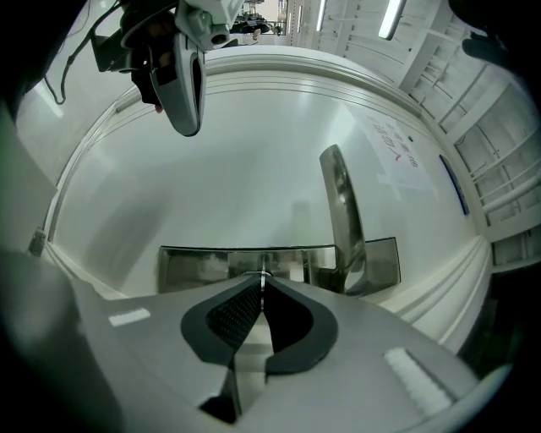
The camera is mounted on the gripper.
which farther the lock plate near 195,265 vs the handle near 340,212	The lock plate
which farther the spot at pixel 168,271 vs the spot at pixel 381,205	The spot at pixel 381,205
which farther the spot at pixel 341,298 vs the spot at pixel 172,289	The spot at pixel 172,289
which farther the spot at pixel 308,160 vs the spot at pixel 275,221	The spot at pixel 308,160
